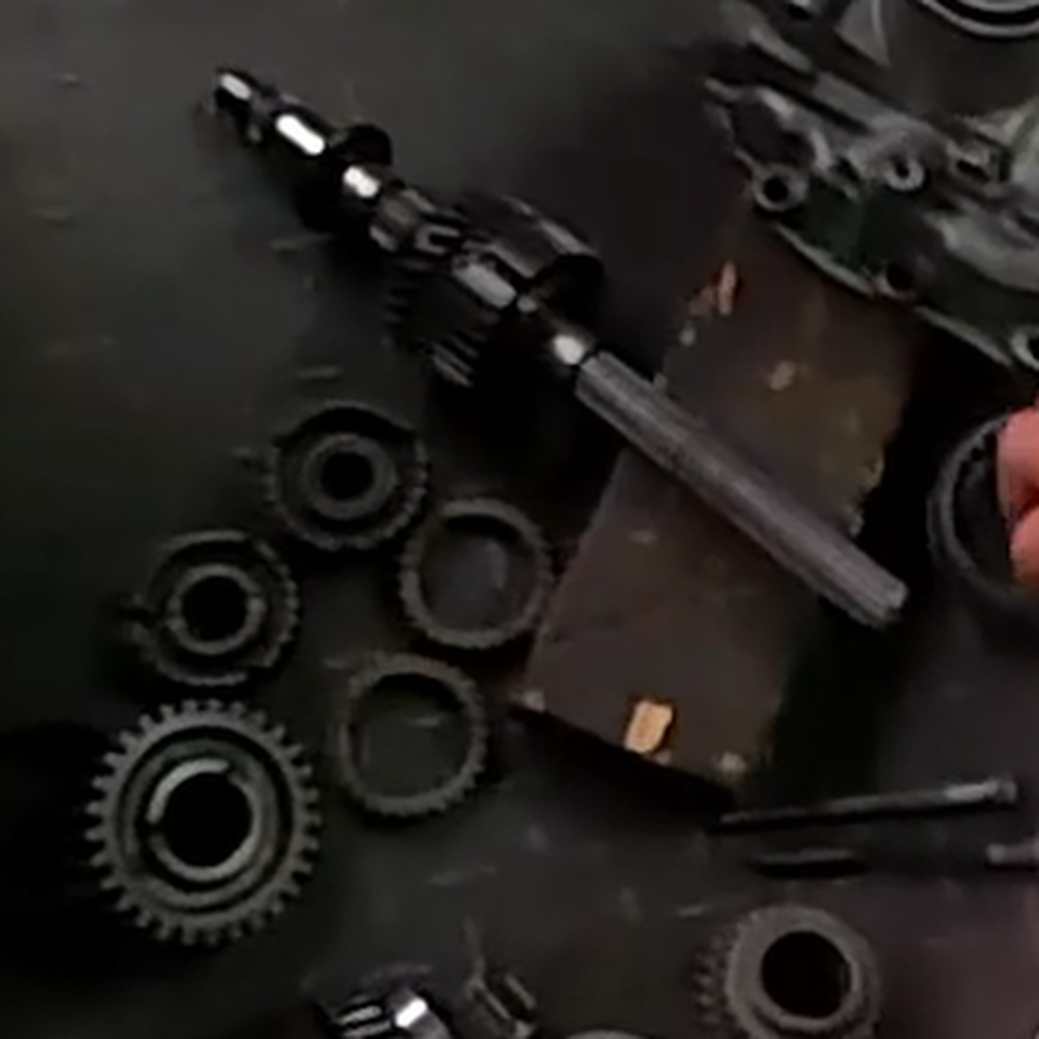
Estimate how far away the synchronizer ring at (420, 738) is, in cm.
73.2
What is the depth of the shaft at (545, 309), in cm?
75.0
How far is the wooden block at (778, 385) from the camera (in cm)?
74.9
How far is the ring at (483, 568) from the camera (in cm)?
75.8
